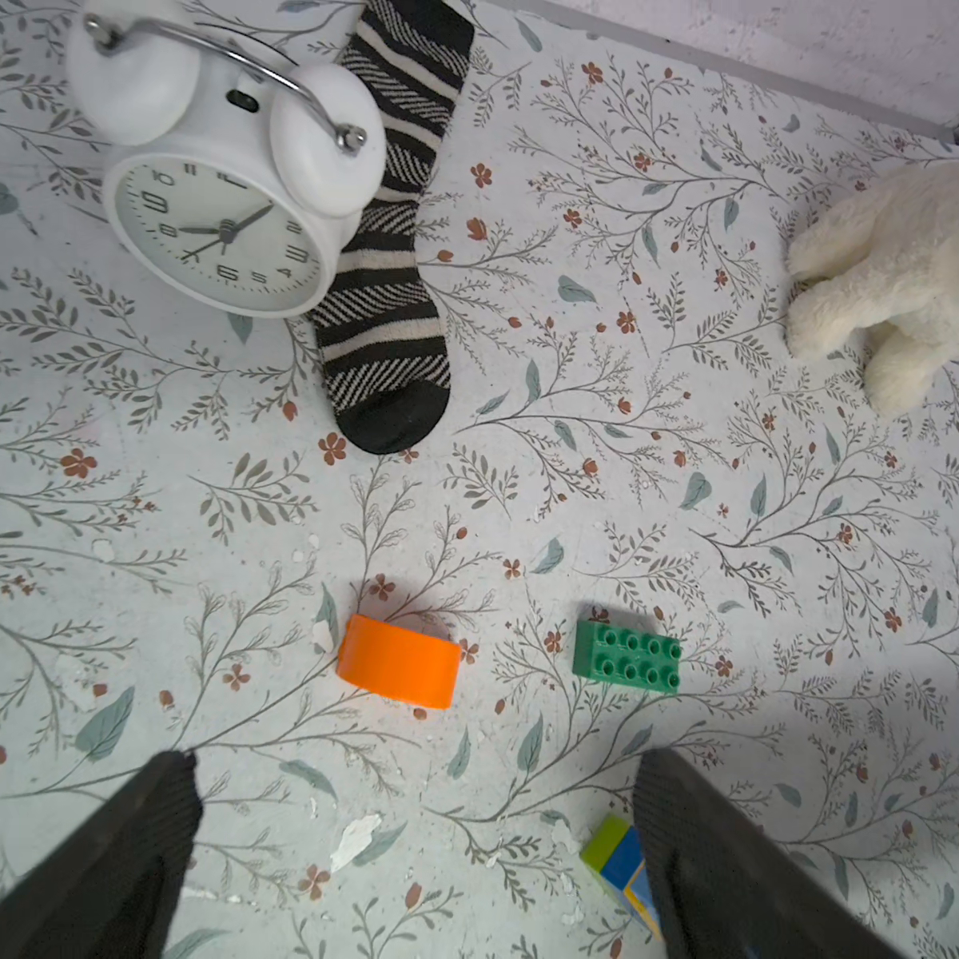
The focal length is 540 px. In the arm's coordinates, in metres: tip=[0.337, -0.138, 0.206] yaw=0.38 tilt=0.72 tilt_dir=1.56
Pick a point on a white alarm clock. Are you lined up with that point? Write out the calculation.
White alarm clock: pixel (232, 224)
Where the gripper would land if lowered straight down: (310, 649)
Offset right in the picture ≈ -0.047 m
Offset up in the picture ≈ 0.184 m
Picture right, in the arm's axes = (cos(yaw), sin(yaw)) = (cos(0.38), sin(0.38)) = (0.929, 0.371)
Picture up, in the arm's axes = (-sin(yaw), cos(yaw)) = (-0.371, 0.929)
Move = offset right × picture right + offset up × picture up = -0.047 × (0.929, 0.371) + 0.184 × (-0.371, 0.929) = (-0.112, 0.153) m
Target = tip + move = (0.337, -0.138) + (-0.112, 0.153) = (0.225, 0.015) m
Length of the move = √((-0.112)² + 0.153²) = 0.190 m
Lined up (within 0.02 m)? 0.190 ≥ 0.02, so no
